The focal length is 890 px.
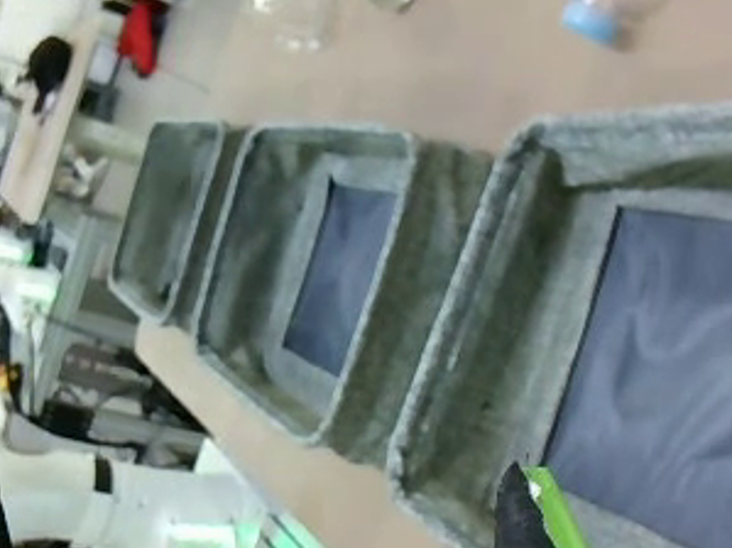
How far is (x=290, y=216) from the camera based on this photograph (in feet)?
2.698

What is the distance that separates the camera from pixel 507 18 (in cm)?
64.5

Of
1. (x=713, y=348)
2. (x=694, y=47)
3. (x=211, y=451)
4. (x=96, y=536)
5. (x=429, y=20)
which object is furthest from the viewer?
(x=211, y=451)

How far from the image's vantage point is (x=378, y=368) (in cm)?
56.6

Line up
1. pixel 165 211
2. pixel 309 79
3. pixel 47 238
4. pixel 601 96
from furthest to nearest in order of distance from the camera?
1. pixel 47 238
2. pixel 165 211
3. pixel 309 79
4. pixel 601 96

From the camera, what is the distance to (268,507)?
1035 millimetres

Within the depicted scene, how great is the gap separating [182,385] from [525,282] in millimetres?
611

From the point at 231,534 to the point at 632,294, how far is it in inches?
29.56

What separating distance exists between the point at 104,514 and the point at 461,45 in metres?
0.686

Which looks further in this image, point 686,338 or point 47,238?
point 47,238

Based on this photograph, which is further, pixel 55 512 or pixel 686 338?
pixel 55 512

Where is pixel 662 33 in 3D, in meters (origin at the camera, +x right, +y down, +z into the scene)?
(0.180, -0.142, 0.503)

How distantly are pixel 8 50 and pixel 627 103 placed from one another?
19.212 ft

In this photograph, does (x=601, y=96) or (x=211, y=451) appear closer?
(x=601, y=96)

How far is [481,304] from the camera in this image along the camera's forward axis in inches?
19.33

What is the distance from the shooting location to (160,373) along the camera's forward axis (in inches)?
42.98

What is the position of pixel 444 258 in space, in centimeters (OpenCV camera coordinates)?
(5.1, -1.0, 57.3)

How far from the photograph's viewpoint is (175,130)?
3.620ft

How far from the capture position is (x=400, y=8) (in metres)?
0.793

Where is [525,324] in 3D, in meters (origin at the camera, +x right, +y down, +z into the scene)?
(0.093, 0.029, 0.512)

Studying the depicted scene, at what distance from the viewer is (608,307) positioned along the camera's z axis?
0.480m

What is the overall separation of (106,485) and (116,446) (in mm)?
1645

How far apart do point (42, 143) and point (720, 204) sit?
7.706 ft
